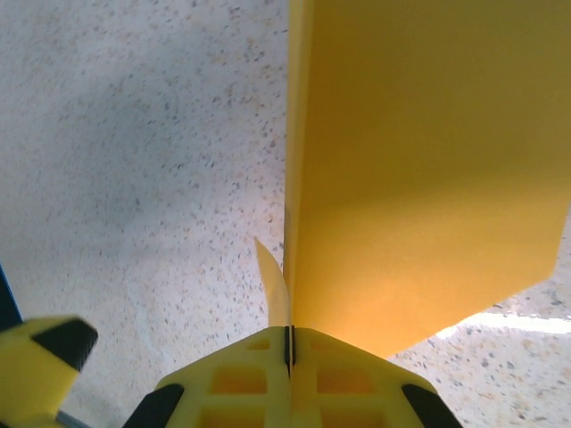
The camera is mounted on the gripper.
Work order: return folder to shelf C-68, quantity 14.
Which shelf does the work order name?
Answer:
Shelf C-68
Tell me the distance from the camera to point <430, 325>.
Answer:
16.4 centimeters from the camera.
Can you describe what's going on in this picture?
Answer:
A yellow and black gripper is at the bottom, with its fingers closed at the edge of a folded orange-yellow sheet. The sheet fills much of the right side, above a whitish surface with brown and grey specks. A bright strip of light falls across the lower right, and part of another yellow and black object shows at the lower left.
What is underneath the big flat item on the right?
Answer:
A pale speckled surface.
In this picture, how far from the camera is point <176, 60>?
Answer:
I'd say 21.0 centimeters.
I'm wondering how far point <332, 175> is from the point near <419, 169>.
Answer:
approx 3.5 centimeters
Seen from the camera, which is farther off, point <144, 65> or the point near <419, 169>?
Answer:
My answer is point <144, 65>.
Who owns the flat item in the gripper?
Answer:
The photo doesn't show who owns it, so I can't tell.
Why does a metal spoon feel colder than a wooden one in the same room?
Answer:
Metal conducts heat away from your hand faster than wood does.
